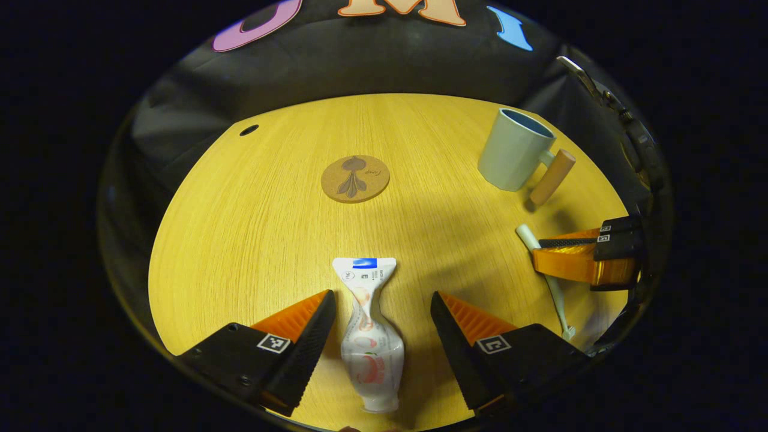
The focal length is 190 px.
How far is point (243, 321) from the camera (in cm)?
12.5
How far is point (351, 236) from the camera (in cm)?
18.2
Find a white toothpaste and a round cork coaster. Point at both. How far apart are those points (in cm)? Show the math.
White toothpaste: at (372, 344), depth ≈ 10.7 cm
Round cork coaster: at (356, 177), depth ≈ 21.8 cm
Gap in the image plane ≈ 15.6 cm
Depth gap = 21.8 − 10.7 = 11.1 cm
Straight-line distance = √(gap in the image plane² + depth gap²) = √(15.6² + 11.1²) = 19.1 cm
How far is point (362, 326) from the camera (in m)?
0.116
